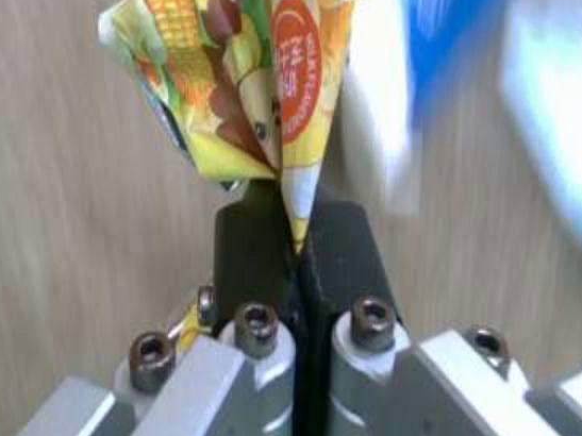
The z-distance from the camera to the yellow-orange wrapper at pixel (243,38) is 12.3 centimeters.
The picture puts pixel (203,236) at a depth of 22.8 centimeters.
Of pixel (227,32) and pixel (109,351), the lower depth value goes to pixel (227,32).
